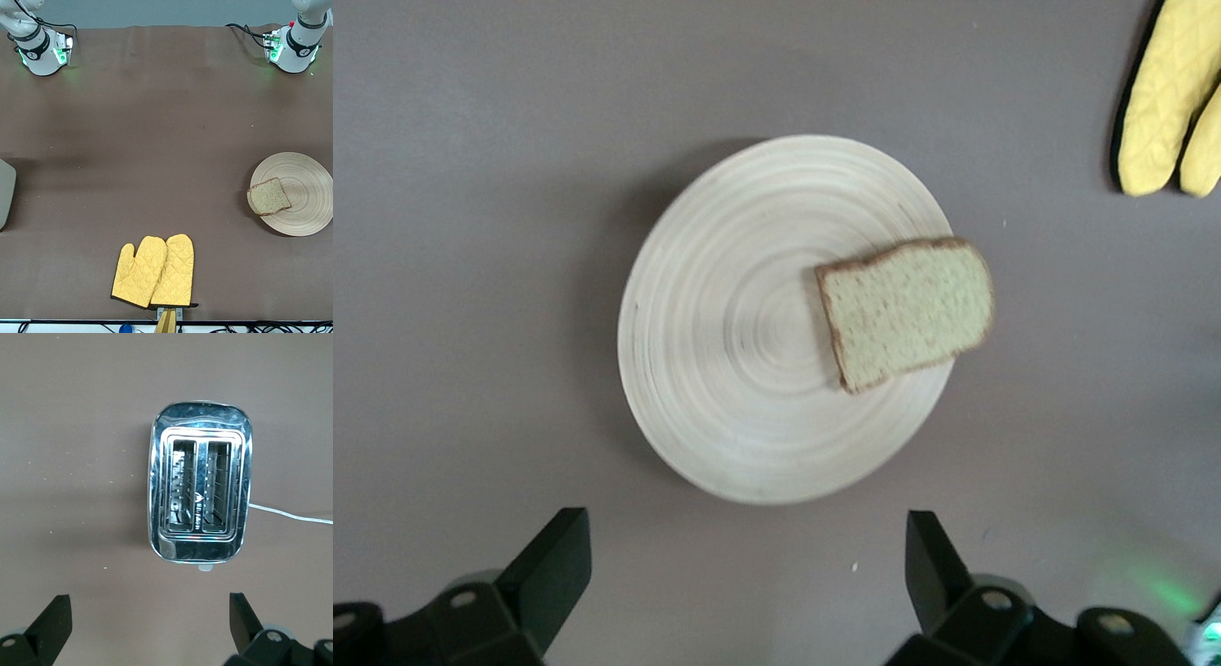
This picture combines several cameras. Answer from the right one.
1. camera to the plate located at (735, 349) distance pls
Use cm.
44.6 centimetres
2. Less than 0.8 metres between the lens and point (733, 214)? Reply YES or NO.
YES
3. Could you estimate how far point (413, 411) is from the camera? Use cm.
37.5 centimetres
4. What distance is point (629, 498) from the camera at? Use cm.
46.2 centimetres
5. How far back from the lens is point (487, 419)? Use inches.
15.6 inches
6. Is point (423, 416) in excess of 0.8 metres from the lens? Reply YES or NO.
NO
